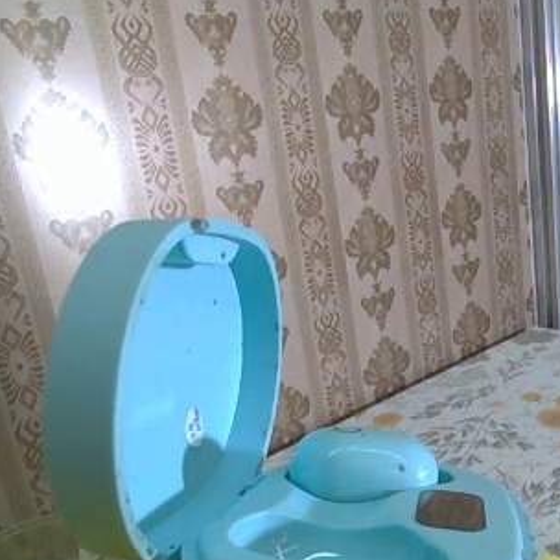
### For a person standing where the camera is and facing the same way, which hand, right or left, is nearer to the light blue charging case @ (172,338)?
Left.

### If a grasp were aimed at the exact centre of this view, on which side of the light blue charging case @ (172,338) would the gripper close, left or right?
Right.

